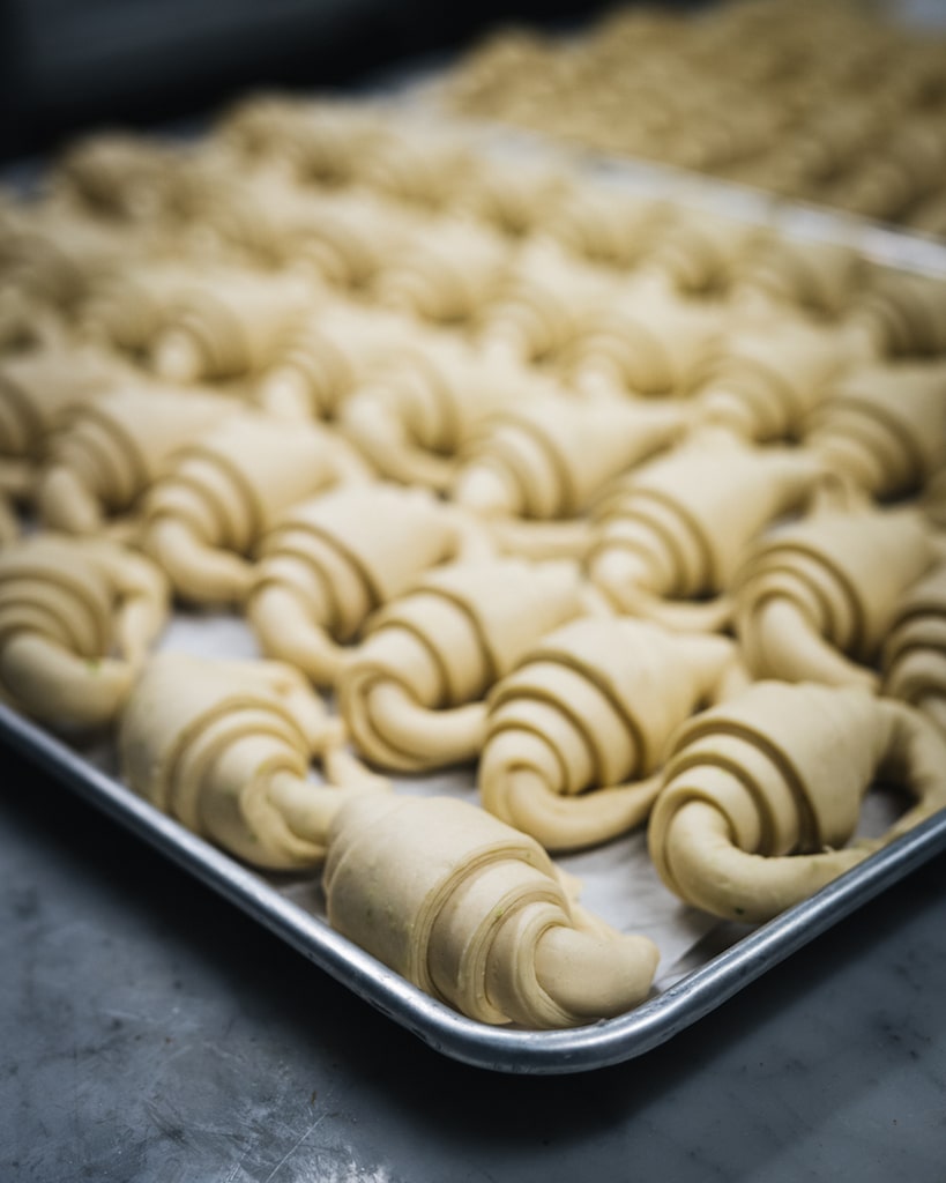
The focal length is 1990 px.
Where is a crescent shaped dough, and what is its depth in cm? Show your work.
Pixel: (477, 915)
Endpoints: (330, 836), (635, 1004)
Size in the image = √((635 − 330)² + (1004 − 836)²) = 348 px
Actual size ≈ 9.5 cm
Depth = focal length × actual size / size in the image = 1990 × 9.5 / 348 = 54.3 cm
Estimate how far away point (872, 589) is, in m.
0.681
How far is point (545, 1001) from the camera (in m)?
0.531
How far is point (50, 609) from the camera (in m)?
0.692
